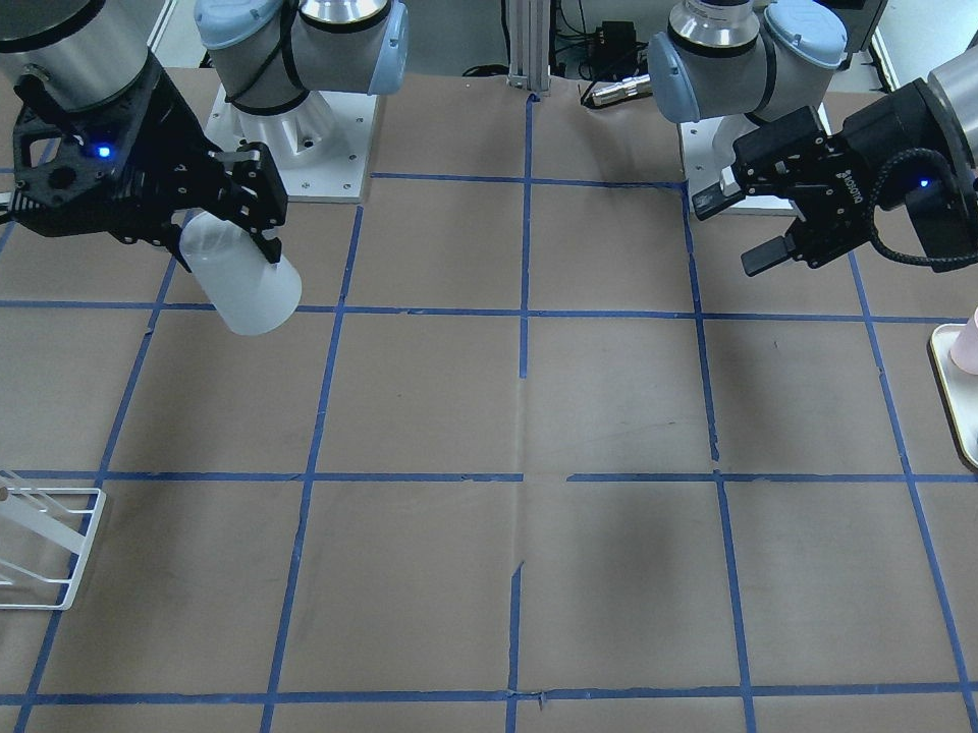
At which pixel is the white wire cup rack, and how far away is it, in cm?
(69, 516), 79.7 cm
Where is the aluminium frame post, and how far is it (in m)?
(528, 20), 1.093 m
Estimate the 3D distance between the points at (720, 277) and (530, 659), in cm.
57.4
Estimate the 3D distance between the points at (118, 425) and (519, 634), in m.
0.549
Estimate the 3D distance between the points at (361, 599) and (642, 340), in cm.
46.9
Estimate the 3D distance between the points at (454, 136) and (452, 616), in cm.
74.2
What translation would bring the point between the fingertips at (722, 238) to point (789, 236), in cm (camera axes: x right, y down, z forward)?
5.8, -0.5, 1.8
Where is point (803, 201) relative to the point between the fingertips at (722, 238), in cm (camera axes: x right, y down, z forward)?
5.1, -2.0, -4.3
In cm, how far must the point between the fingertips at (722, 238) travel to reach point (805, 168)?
8.7
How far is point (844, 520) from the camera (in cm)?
84.4
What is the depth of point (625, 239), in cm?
104.1
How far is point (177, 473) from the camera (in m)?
0.834
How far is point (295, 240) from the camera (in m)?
1.012
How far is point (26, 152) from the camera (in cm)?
40.5
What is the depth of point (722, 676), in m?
0.750
